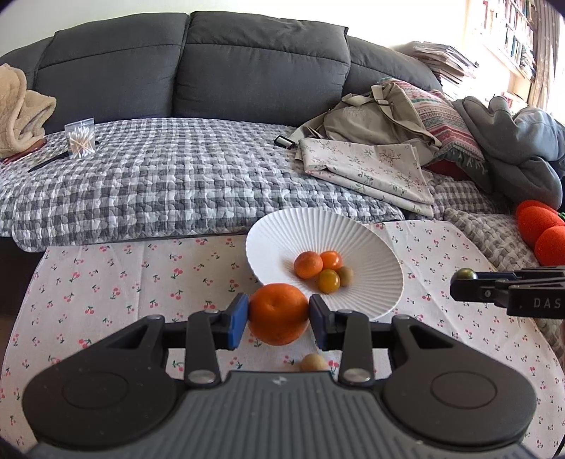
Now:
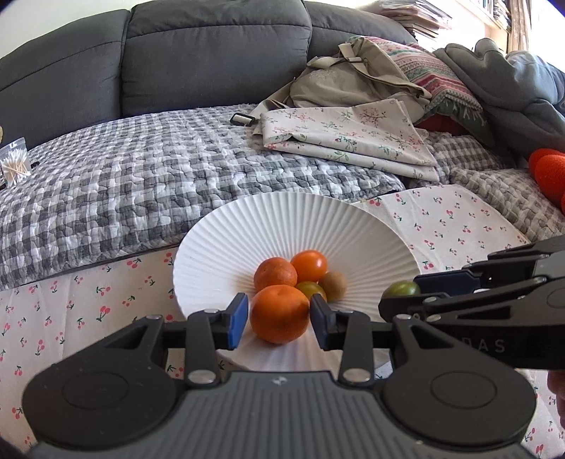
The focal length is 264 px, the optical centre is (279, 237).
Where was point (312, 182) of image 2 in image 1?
[336, 205]
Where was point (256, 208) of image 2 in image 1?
[297, 217]
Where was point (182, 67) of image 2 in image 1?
[234, 82]
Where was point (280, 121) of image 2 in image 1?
[316, 151]
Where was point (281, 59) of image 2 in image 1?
[320, 91]
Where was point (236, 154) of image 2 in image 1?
[283, 173]
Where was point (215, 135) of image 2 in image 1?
[264, 153]
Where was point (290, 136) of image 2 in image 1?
[325, 167]
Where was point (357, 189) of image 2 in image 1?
[368, 214]
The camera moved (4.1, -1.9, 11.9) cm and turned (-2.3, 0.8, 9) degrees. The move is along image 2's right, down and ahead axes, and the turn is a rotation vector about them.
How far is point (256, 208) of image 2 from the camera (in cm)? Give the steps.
In image 1: (297, 217)
Lens distortion: small
Corrected for the turn = (297, 217) rotated by (2.3, -0.8, -9) degrees = (289, 204)
Disparity in x = 289 - 256 = 33 px
Pixels from centre = 289 - 279 = 10 px
Depth = (focal length × move right - pixels from centre × move ahead) / disparity = (264 × 4.1 - 10 × 11.9) / 33 = (1082.4 - 119) / 33 = 963.4 / 33 = 29.2 cm
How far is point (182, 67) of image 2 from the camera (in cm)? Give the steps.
In image 1: (234, 82)
Lens distortion: too large to triangulate
Depth by eye ≈ 58.3 cm
